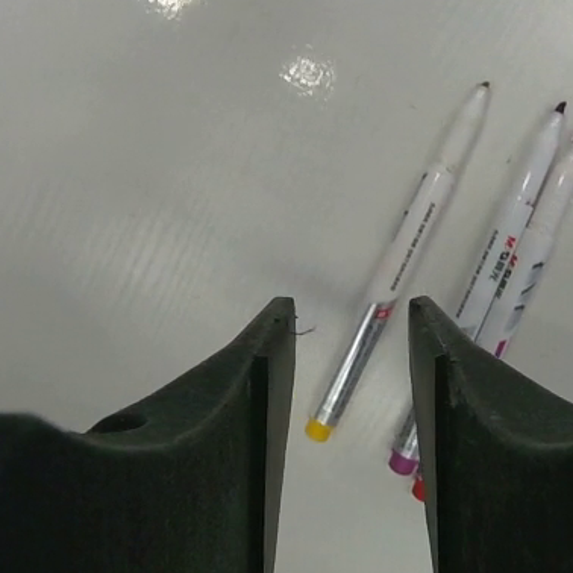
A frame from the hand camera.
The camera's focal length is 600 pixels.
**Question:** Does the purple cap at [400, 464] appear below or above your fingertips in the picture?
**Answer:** below

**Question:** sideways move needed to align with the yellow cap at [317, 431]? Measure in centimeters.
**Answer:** left by 1.2

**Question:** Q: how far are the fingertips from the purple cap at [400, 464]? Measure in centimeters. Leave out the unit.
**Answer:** 8.2

